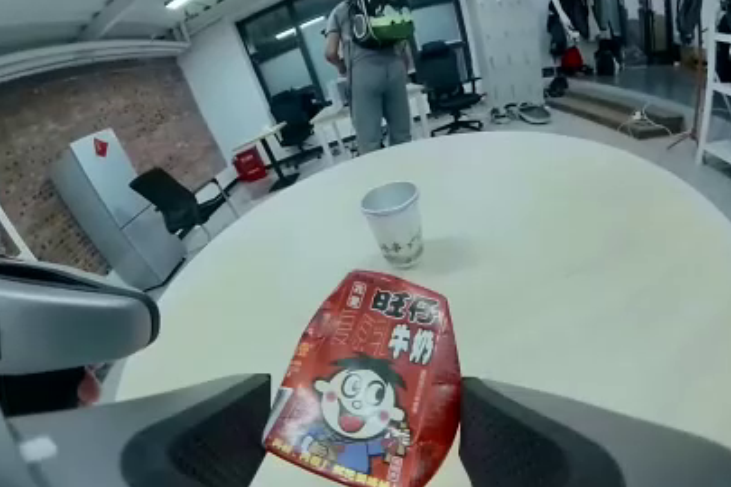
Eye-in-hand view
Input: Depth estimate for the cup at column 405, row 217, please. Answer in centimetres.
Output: 29.3 cm
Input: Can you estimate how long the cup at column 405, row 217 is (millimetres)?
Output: 103 mm
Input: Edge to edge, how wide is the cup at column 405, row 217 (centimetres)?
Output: 5.3 cm
